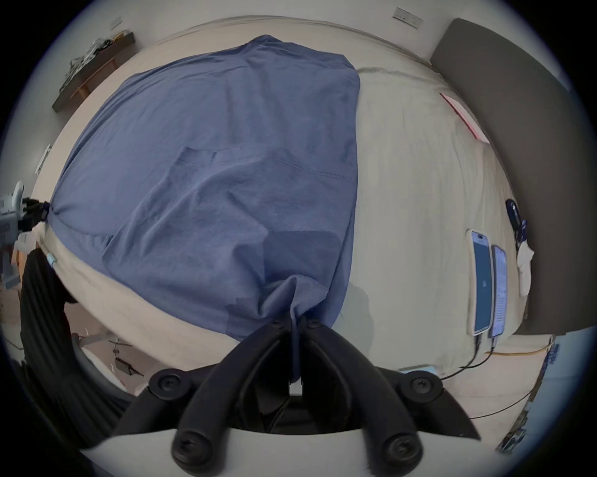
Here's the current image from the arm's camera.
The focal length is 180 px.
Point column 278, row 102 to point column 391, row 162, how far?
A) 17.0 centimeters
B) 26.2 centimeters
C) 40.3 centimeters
A
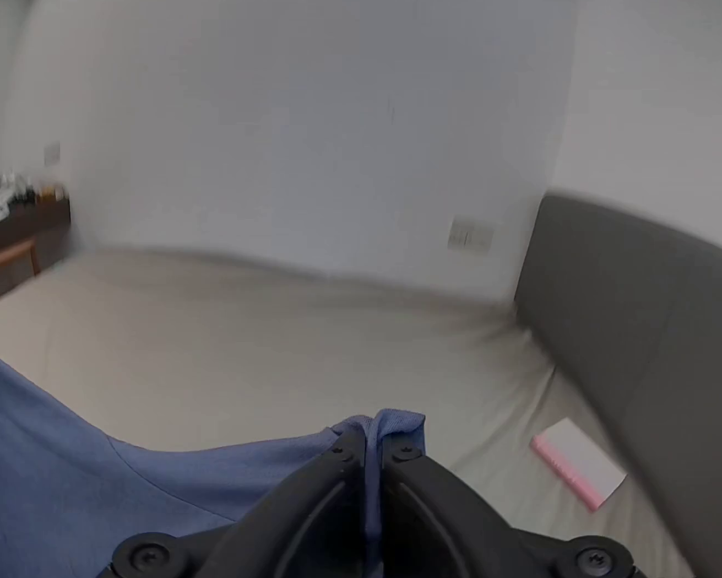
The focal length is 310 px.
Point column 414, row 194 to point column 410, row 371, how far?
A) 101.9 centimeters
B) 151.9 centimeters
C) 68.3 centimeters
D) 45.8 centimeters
C
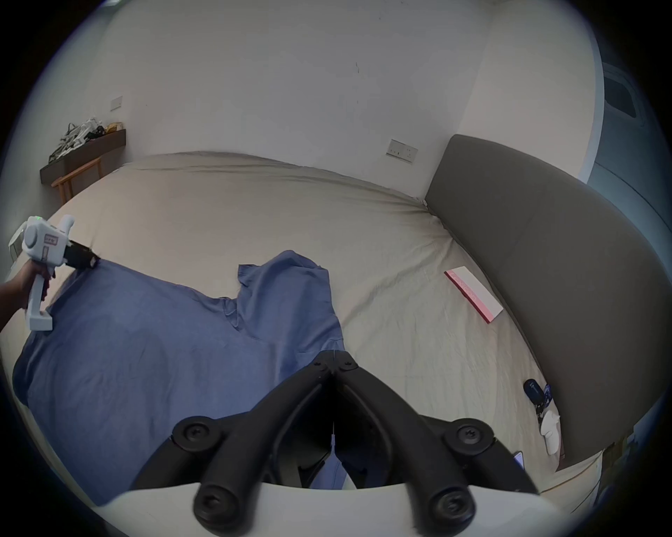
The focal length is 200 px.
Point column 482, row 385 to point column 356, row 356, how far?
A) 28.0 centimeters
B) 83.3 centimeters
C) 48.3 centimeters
A
